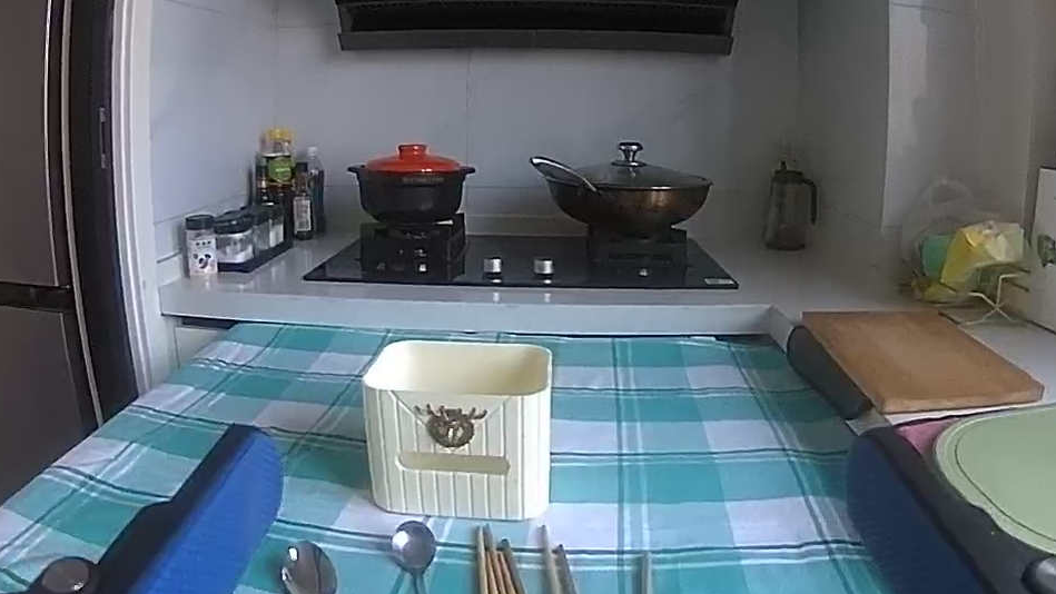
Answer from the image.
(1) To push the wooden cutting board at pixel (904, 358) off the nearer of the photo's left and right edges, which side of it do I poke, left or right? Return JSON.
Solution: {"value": "left"}
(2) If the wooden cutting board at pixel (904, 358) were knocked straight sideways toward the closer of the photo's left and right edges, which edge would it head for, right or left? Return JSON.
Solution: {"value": "right"}
